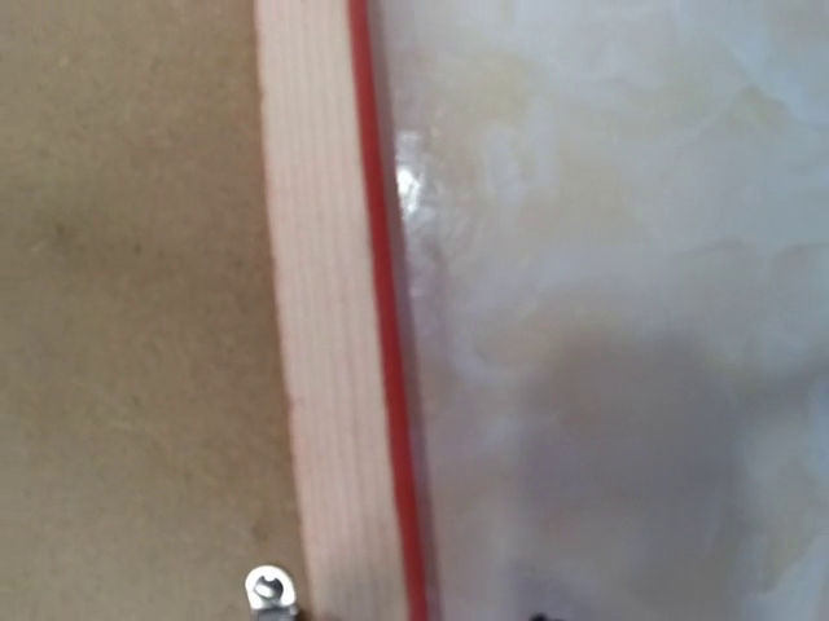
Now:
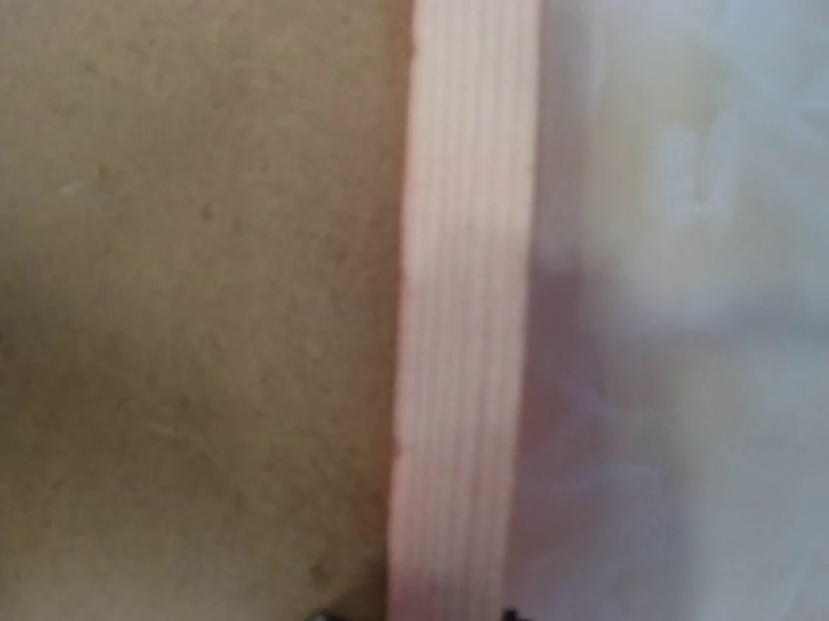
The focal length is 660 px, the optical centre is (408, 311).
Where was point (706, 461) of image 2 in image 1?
[595, 399]
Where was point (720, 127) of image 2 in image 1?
[532, 113]
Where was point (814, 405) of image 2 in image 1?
[684, 329]
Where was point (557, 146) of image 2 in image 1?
[398, 165]
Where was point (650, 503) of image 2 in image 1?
[554, 447]
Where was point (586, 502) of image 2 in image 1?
[494, 456]
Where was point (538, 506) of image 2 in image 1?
[453, 467]
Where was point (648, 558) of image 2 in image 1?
[566, 498]
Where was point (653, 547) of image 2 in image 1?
[568, 487]
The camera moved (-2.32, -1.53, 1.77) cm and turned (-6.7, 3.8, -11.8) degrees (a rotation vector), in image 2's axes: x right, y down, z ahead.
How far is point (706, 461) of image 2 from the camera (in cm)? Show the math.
In image 1: (595, 399)
Lens distortion: too large to triangulate
Depth ≈ 9.3 cm
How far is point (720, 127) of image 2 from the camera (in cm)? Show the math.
In image 1: (532, 113)
Lens distortion: too large to triangulate
Depth ≈ 8.8 cm
